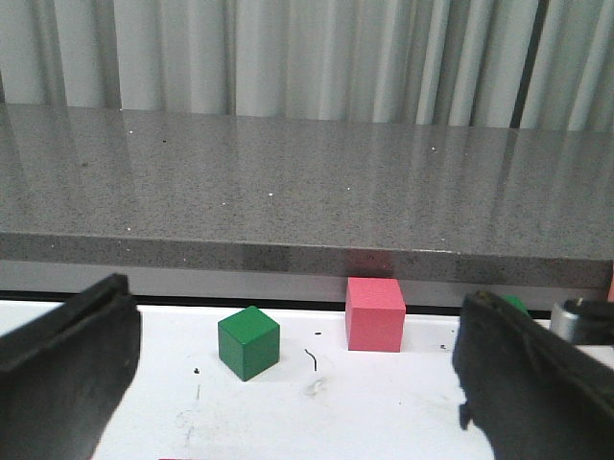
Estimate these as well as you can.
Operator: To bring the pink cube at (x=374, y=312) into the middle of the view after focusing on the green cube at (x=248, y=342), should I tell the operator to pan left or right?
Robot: right
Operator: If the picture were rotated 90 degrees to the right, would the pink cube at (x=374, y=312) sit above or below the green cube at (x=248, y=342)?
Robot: below
